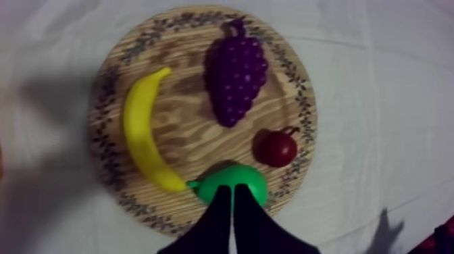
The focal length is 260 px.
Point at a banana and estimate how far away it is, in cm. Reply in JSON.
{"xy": [153, 167], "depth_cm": 30.9}
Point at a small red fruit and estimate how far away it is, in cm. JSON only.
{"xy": [278, 146], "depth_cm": 34.8}
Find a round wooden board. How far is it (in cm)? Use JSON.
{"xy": [169, 42], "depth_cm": 33.8}
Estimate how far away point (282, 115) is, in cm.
38.7
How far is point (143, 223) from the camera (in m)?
0.321
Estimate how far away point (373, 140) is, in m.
0.448
